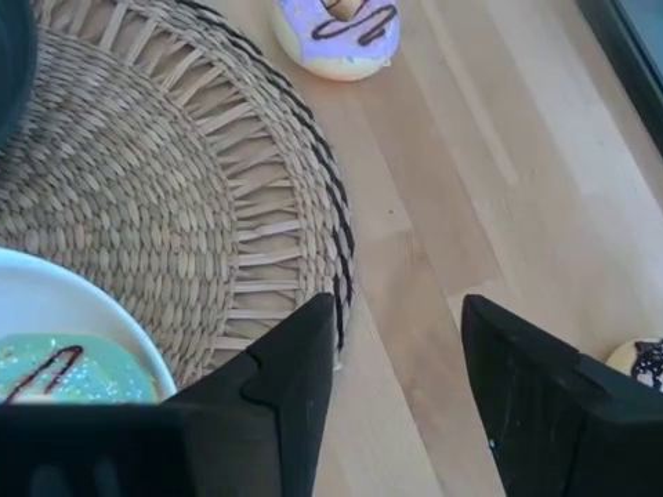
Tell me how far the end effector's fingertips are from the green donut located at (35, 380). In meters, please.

0.145 meters

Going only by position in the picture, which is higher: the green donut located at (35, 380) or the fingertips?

The fingertips

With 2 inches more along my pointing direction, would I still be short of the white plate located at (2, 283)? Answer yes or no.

Yes

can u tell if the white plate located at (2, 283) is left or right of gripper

Left

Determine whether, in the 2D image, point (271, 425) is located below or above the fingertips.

Below

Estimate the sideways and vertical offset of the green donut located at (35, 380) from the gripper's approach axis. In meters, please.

Left by 0.130 meters and down by 0.049 meters

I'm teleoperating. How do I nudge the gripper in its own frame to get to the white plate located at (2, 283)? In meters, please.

Left by 0.165 meters, down by 0.027 meters and forward by 0.078 meters

